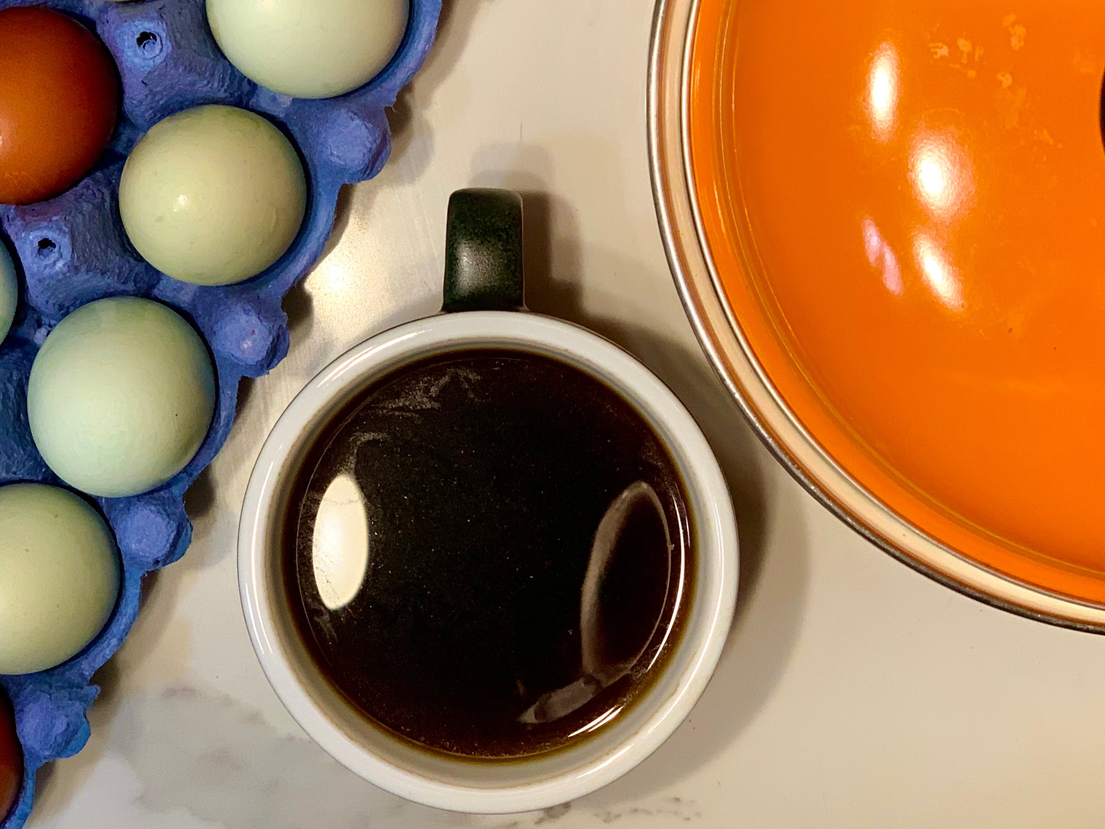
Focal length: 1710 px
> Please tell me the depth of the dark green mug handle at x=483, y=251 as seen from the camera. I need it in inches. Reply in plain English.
14.0 inches.
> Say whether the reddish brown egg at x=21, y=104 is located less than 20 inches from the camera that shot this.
yes
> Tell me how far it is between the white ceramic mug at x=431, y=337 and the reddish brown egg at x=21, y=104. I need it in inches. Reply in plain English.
About 3.8 inches, straight-line.
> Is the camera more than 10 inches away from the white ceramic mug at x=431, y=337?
yes
